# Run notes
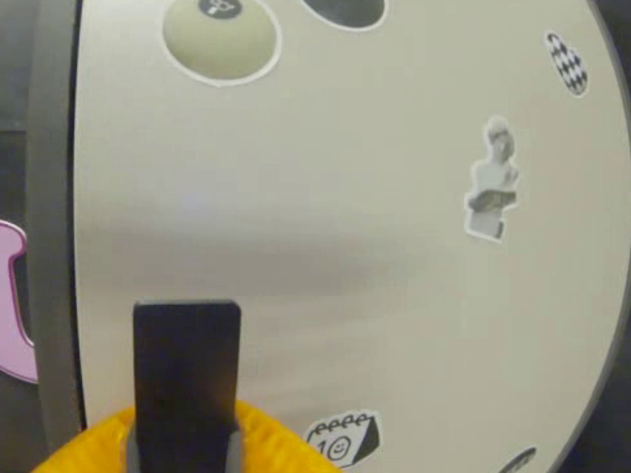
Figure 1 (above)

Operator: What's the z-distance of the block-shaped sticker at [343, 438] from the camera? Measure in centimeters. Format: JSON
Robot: {"result_cm": 18.3}
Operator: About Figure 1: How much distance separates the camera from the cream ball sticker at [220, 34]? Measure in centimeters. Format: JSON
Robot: {"result_cm": 14.9}
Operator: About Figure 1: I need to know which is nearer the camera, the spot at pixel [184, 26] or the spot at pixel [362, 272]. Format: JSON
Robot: {"result": "spot at pixel [184, 26]"}
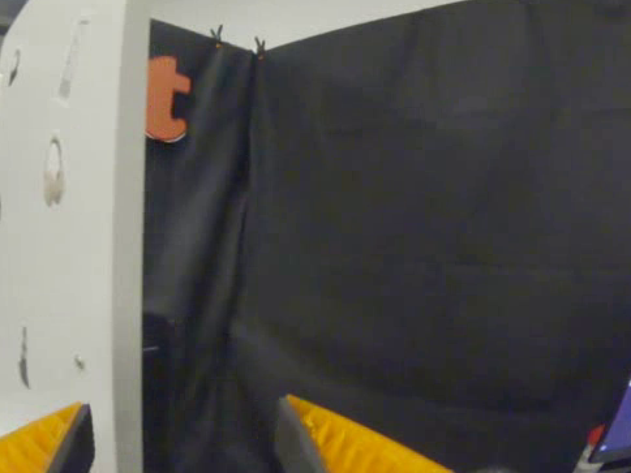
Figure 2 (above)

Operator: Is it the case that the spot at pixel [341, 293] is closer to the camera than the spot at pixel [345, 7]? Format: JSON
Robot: {"result": true}
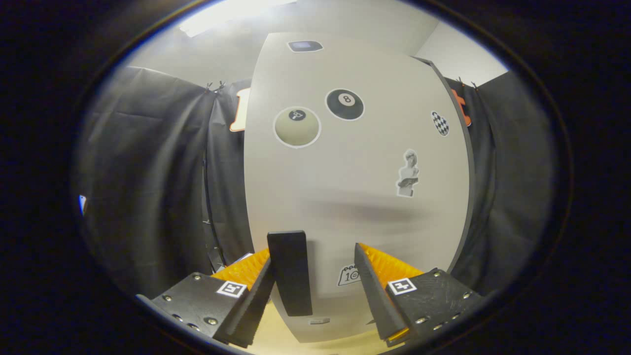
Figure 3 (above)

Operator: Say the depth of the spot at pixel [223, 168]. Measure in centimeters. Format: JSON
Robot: {"result_cm": 70.4}
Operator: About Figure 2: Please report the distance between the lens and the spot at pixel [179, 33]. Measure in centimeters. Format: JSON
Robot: {"result_cm": 111.7}
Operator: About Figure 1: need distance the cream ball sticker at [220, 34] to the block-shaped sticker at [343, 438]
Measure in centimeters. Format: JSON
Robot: {"result_cm": 20.9}
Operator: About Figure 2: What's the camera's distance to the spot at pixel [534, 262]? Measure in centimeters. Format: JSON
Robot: {"result_cm": 88.3}
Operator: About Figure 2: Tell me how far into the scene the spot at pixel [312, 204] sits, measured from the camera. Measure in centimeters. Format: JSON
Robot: {"result_cm": 117.3}
